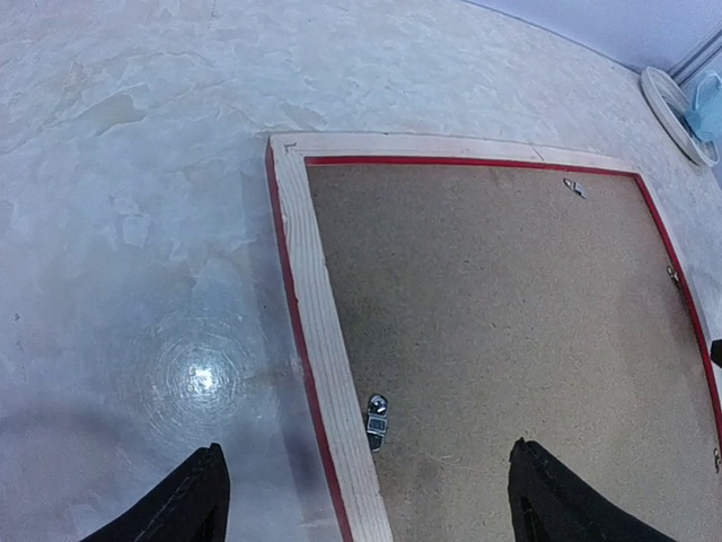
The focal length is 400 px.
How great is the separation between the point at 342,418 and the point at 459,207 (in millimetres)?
128

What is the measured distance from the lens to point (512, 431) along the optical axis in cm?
17.1

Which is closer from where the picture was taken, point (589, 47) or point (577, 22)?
point (577, 22)

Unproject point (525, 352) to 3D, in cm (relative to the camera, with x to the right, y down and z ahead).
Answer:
(8.3, 4.1, 19.0)

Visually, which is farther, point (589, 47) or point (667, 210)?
point (589, 47)

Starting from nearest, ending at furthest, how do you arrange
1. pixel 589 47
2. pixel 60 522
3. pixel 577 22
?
1. pixel 60 522
2. pixel 577 22
3. pixel 589 47

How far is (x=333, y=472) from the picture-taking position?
0.141 m

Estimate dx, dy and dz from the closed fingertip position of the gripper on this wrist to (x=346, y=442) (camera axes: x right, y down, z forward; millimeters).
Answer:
(-7, 14, 49)

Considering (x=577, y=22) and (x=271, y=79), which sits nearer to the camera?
(x=271, y=79)

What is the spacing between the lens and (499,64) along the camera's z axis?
1.032 feet

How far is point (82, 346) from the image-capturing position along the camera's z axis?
13.7 centimetres

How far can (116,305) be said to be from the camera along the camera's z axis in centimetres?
14.9

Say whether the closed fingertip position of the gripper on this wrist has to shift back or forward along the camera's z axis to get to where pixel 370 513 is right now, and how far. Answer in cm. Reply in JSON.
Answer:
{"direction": "forward", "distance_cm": 4.2}

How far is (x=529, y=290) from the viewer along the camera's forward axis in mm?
206

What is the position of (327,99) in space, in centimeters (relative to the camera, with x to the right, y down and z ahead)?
(-2.1, -10.5, 22.9)

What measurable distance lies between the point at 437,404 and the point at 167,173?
6.63 inches

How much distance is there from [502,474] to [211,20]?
0.328 metres

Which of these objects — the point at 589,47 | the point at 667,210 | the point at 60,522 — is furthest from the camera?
the point at 589,47

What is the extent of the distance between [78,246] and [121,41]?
0.500ft

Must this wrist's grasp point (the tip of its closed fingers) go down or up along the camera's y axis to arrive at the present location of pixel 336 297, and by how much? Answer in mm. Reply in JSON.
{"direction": "up", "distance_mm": 40}

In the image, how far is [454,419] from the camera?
0.542 ft

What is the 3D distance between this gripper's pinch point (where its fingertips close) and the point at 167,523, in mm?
52

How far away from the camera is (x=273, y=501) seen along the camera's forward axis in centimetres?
14.0

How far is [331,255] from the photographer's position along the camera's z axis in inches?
6.99

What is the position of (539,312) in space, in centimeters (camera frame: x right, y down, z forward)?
(9.7, 2.2, 20.2)

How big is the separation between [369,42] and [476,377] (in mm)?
243

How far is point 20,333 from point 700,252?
565 mm
